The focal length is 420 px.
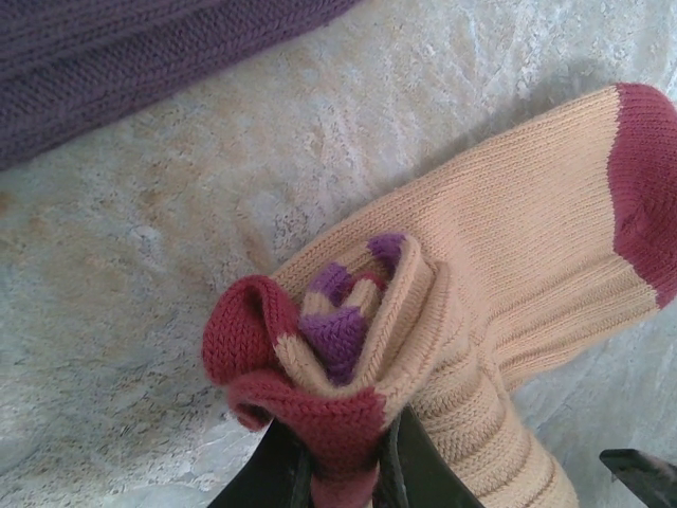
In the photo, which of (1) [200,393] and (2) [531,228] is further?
(2) [531,228]

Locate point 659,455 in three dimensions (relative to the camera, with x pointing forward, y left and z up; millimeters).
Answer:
(206, -162, -100)

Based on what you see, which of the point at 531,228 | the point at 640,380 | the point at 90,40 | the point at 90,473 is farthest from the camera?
the point at 640,380

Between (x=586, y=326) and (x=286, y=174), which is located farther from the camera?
(x=586, y=326)

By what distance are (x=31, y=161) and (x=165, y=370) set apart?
0.05 metres

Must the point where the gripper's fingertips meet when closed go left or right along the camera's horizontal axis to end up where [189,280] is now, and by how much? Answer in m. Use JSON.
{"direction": "left", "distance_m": 0.035}

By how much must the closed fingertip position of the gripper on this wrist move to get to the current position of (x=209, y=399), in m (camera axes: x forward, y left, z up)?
(0.005, 0.032, -0.002)

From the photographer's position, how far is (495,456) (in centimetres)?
10.5

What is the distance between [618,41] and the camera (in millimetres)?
137

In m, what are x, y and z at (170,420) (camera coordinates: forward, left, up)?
(0.098, 0.039, -0.039)

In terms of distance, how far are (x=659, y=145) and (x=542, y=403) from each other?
9.8cm

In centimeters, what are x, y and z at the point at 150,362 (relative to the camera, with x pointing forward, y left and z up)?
(9.3, 4.2, -2.4)

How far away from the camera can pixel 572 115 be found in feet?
0.40

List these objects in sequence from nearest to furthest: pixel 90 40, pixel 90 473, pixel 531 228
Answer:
pixel 90 40, pixel 90 473, pixel 531 228

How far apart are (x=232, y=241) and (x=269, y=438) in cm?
4.6

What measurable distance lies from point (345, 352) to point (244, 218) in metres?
0.04

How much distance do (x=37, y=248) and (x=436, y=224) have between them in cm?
9.1

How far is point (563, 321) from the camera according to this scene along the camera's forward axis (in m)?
0.14

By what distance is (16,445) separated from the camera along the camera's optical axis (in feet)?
0.28

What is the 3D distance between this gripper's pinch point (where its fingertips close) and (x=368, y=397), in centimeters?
2.7

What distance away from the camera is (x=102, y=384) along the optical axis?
0.294ft

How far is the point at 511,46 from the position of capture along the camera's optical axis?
0.389 ft

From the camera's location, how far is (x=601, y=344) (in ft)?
0.54

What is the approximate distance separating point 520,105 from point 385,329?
0.281 feet

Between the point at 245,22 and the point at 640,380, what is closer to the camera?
the point at 245,22

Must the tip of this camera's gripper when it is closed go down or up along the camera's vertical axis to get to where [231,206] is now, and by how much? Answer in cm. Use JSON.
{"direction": "up", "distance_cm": 4.4}

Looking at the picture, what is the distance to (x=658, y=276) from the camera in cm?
13.6
